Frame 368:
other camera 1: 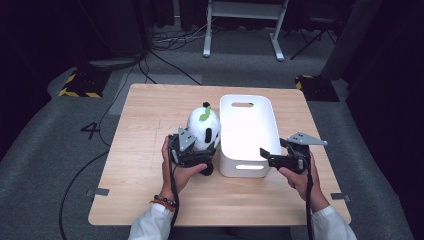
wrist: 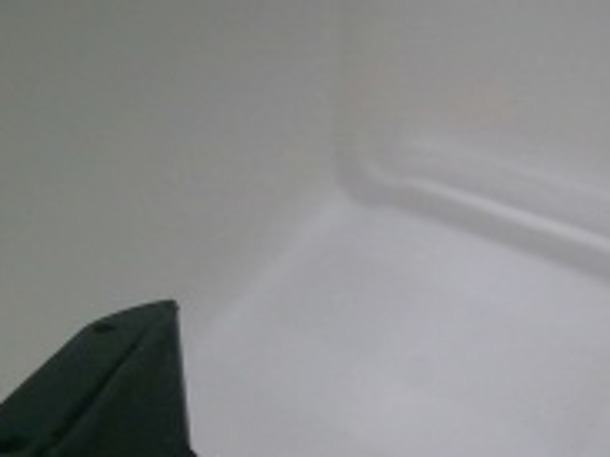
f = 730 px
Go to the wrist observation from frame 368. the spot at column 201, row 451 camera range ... 24 cm
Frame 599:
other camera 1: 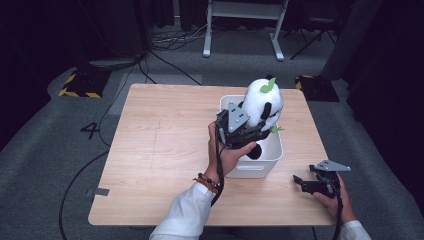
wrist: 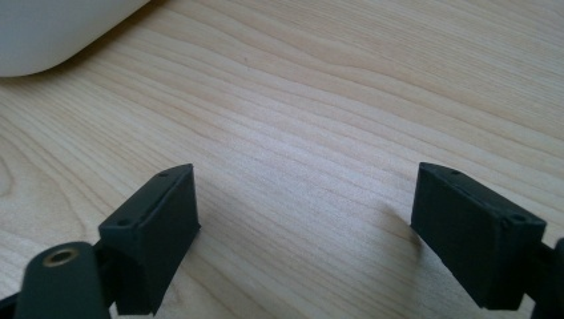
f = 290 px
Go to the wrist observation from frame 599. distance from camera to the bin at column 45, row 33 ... 12 cm
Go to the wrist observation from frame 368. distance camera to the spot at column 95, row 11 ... 23 cm
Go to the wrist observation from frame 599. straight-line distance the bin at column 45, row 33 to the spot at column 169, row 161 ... 7 cm
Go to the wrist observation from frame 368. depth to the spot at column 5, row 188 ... 23 cm
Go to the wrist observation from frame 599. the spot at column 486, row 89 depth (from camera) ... 14 cm
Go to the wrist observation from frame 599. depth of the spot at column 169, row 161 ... 12 cm
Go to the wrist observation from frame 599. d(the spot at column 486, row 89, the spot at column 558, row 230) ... 7 cm
